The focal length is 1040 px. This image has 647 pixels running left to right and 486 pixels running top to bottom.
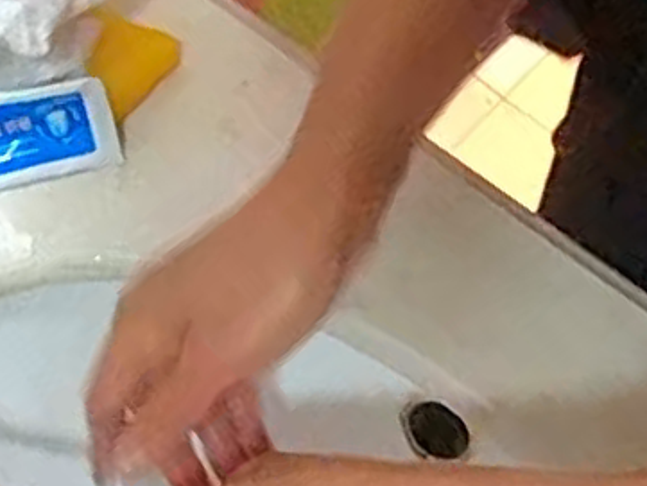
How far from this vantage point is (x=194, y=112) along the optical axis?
48.7cm

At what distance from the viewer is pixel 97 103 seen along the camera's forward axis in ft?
1.490

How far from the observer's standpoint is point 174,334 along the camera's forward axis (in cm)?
36.1

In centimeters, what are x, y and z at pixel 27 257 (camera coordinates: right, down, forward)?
(-13.1, 0.6, 44.9)

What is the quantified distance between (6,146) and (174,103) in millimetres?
82

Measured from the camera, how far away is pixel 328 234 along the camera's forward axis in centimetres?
35.0

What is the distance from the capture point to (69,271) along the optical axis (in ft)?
1.493

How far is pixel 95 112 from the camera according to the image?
455 millimetres

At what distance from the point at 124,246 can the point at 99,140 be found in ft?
0.158

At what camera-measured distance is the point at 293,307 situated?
34.8 centimetres

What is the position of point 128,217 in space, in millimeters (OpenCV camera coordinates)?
(-89, -11, 464)

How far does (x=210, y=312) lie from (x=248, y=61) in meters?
0.187

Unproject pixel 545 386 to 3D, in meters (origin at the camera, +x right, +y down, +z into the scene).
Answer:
(0.093, 0.061, 0.442)

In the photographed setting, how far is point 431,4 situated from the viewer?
358 mm

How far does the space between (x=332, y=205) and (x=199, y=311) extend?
0.058 m

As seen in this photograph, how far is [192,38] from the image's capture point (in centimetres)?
50.7
